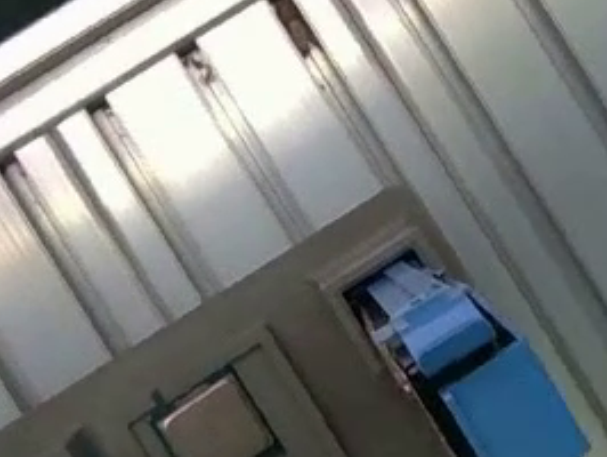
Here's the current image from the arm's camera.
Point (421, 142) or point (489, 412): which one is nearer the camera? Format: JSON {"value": "point (489, 412)"}
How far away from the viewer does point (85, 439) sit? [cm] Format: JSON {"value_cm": 33.1}
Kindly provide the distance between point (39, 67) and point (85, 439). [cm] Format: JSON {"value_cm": 13.9}
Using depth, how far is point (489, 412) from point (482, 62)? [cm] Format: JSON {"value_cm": 19.0}
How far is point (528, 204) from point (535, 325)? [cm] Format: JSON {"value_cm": 4.6}
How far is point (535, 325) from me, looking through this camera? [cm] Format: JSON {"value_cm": 34.6}
